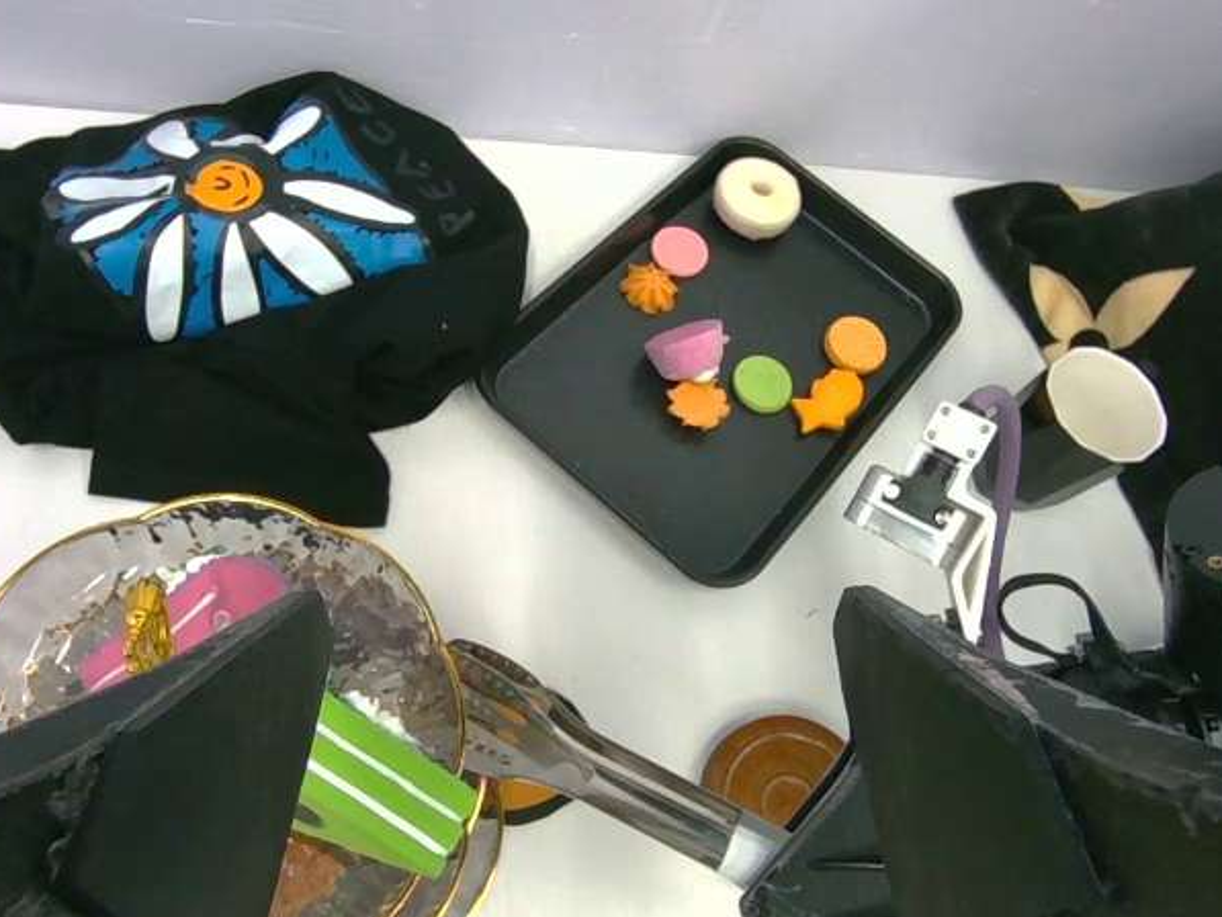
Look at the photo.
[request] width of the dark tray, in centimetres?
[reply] Edge to edge, the dark tray spans 24.0 centimetres.
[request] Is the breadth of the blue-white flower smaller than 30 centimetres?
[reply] Yes.
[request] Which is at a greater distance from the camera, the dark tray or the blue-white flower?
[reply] Comparing the dark tray with the blue-white flower, the object at greater depth is the dark tray.
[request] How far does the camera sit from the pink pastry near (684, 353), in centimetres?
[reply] From the viewpoint of this photo, the pink pastry near (684, 353) is 61.0 centimetres away.
